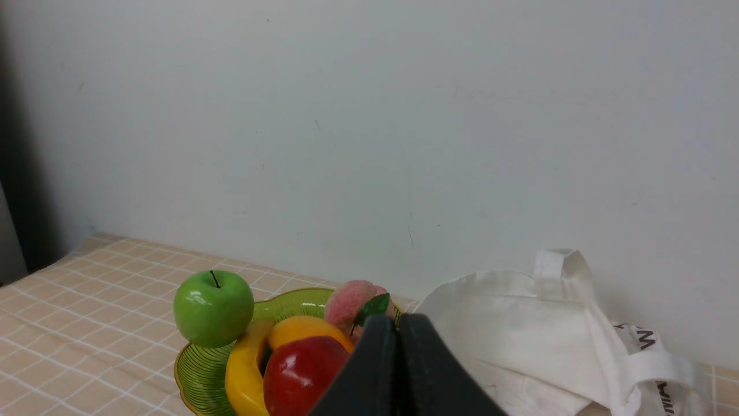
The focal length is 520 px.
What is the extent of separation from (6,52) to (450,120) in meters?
0.885

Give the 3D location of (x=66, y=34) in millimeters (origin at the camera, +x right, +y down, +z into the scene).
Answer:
(-522, -304, 871)

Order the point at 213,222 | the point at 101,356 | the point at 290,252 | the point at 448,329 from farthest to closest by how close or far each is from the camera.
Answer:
the point at 213,222 > the point at 290,252 > the point at 101,356 > the point at 448,329

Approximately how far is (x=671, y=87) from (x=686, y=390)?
26.7cm

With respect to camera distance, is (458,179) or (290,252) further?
(290,252)

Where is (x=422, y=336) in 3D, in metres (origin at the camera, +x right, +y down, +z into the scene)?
(0.008, 0.023, 0.102)

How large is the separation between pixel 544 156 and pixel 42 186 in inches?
39.52

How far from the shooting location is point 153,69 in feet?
2.626

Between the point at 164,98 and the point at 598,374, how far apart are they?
70.8 cm

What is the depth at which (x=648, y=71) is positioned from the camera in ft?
1.606

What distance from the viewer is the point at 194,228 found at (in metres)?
0.885

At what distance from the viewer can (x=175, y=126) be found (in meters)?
0.820

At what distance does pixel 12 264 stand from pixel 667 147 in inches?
46.39

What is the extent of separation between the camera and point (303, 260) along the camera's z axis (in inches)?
30.88

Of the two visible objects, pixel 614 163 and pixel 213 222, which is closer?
pixel 614 163

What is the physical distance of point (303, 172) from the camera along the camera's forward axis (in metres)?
0.729

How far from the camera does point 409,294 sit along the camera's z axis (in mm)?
711

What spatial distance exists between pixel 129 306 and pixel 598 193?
0.620m

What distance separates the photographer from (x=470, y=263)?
2.134 feet

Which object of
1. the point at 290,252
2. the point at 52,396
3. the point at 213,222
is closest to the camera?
the point at 52,396

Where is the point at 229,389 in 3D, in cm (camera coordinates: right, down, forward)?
(-14.4, 16.4, 50.1)

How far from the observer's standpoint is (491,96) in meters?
0.567

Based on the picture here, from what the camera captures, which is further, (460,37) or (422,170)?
(422,170)
